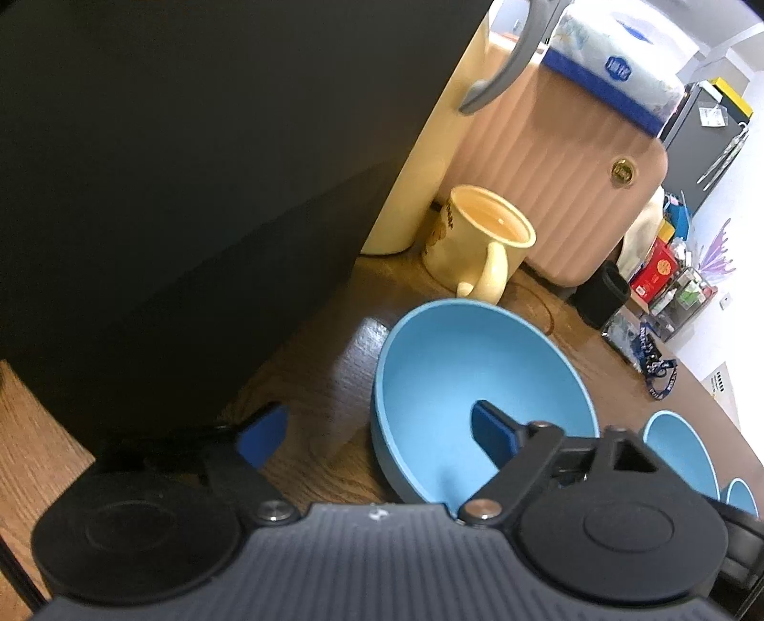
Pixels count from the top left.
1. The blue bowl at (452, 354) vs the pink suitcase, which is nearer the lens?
blue bowl
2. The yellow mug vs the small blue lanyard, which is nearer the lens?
yellow mug
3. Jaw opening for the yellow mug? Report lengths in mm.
89
